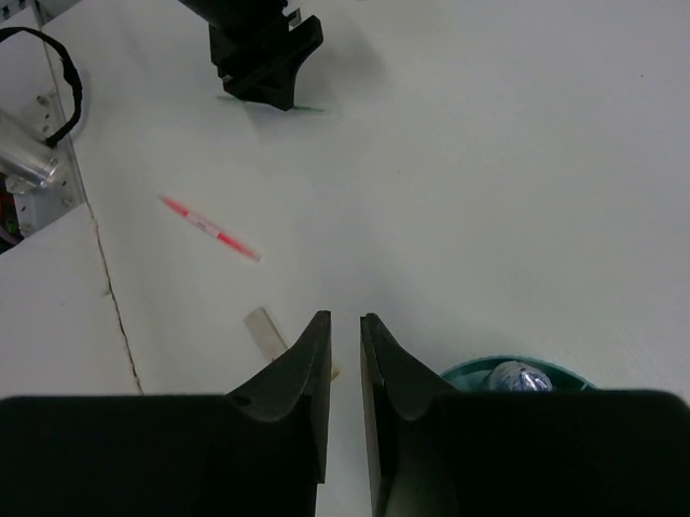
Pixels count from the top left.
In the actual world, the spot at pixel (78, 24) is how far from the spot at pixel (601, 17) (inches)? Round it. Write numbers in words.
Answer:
Twenty-seven inches.
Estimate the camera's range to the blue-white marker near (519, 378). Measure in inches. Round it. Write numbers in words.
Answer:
Eight inches.
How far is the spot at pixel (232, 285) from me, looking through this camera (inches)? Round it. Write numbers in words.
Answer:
Sixteen inches.
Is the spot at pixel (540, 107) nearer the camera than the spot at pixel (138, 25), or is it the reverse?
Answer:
The spot at pixel (540, 107).
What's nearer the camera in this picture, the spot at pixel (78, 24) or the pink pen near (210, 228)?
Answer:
The pink pen near (210, 228).
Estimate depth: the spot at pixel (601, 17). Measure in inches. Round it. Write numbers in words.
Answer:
Sixteen inches.
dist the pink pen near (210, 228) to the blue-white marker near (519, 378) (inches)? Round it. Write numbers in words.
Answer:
Fourteen inches.
